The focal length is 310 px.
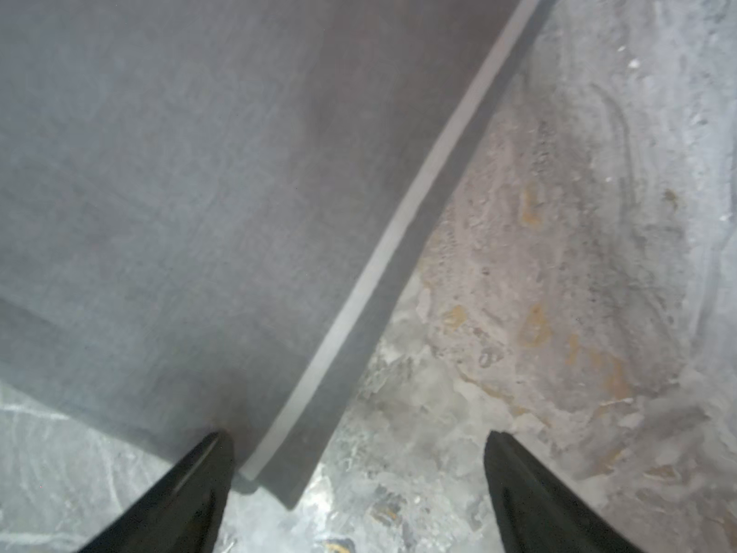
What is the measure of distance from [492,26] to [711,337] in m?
0.150

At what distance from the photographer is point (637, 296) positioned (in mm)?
127

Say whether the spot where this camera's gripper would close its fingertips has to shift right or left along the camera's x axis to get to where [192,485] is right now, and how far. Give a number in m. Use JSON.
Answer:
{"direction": "left", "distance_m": 0.045}

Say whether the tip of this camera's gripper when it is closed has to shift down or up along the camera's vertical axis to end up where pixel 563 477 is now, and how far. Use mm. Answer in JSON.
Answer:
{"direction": "down", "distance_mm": 27}

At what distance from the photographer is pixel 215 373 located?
0.104 m

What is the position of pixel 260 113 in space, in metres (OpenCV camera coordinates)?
(-0.033, -0.046, 0.093)

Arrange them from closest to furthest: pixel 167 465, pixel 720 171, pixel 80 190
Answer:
1. pixel 80 190
2. pixel 167 465
3. pixel 720 171

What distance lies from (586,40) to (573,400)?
131mm

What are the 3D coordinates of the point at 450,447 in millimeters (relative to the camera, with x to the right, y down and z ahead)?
(32, 62, 120)

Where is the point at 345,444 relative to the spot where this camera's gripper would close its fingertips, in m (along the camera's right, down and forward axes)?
(-0.009, 0.007, 0.018)

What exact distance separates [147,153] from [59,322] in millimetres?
54

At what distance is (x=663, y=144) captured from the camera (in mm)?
124

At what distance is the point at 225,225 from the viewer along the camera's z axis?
9.3 cm

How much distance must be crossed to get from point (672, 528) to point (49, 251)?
0.830 feet

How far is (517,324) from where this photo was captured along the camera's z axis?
0.121m

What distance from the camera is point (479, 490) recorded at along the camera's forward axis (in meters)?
0.123

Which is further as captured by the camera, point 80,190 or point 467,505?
point 467,505

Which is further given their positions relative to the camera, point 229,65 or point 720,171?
point 720,171

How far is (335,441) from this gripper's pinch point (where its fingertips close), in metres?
0.023

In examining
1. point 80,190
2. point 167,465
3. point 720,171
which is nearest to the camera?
point 80,190

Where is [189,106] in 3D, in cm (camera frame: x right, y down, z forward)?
(-5.1, -4.5, 8.7)

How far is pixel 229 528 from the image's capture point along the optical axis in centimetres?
11.0

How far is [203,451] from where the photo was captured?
8.6 cm

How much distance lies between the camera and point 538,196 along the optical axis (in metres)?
0.119

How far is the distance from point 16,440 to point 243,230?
0.095m

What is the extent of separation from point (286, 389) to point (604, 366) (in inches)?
5.00

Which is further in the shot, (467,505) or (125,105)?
(467,505)
